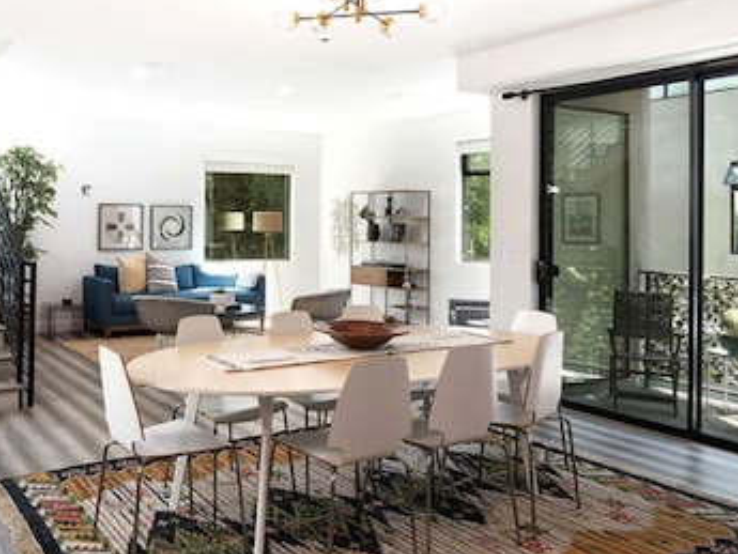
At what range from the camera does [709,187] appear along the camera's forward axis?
5.06 metres

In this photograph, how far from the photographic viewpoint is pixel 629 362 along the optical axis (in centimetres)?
554

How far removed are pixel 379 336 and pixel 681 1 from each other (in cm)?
277

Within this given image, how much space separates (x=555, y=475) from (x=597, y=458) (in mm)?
492

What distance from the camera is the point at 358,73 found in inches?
262

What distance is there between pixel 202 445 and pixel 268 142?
7.86 meters

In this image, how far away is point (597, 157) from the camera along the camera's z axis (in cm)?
559

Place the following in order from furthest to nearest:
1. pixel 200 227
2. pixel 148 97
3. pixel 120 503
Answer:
1. pixel 200 227
2. pixel 148 97
3. pixel 120 503

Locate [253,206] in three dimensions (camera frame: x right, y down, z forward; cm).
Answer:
(-165, -100, 1037)

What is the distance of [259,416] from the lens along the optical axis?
323cm

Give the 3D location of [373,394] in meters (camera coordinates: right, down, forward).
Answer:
(0.00, 0.44, 2.92)

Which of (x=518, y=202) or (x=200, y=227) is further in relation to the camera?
(x=200, y=227)

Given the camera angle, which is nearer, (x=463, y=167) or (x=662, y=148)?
(x=662, y=148)

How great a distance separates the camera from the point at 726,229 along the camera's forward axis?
5008mm

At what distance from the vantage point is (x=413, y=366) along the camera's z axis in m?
3.43

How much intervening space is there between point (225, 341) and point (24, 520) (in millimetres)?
1248

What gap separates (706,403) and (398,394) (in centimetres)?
298

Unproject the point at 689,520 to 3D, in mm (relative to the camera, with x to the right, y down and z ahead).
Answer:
(1424, 1092, 3782)

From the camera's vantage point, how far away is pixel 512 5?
4.60 m

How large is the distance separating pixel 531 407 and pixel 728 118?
97.6 inches

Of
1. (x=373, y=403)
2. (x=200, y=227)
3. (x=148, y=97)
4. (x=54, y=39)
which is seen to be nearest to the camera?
(x=373, y=403)

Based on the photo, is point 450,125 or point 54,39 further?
point 450,125

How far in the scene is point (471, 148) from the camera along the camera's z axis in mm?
8954
